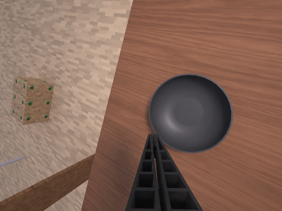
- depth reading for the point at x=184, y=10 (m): 0.32
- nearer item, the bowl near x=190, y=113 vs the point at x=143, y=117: bowl near x=190, y=113
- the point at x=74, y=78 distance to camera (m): 1.67
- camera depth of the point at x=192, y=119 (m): 0.32
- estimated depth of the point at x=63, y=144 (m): 1.87
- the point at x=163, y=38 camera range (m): 0.35
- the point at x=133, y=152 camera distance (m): 0.41
